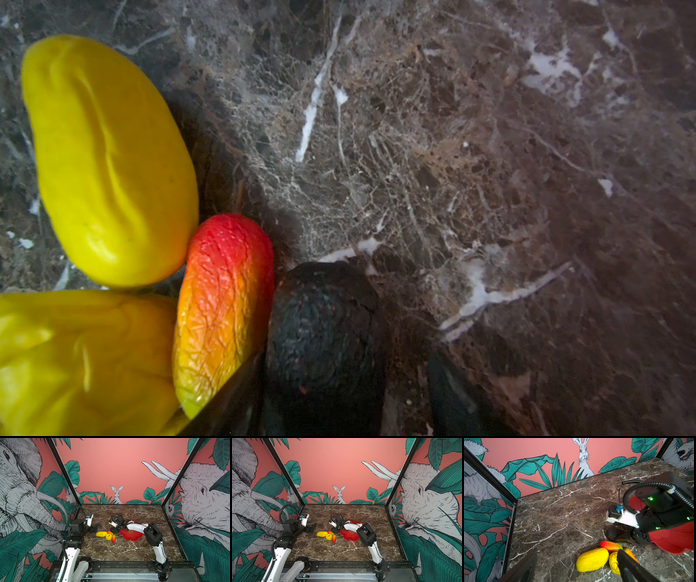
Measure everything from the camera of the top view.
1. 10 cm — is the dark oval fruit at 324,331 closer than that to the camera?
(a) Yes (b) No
a
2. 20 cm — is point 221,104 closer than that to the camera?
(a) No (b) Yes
b
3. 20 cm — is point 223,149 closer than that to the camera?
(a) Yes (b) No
a
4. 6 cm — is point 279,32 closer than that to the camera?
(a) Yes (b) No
b
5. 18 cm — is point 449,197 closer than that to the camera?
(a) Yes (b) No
a
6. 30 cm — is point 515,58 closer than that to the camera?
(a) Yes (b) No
a
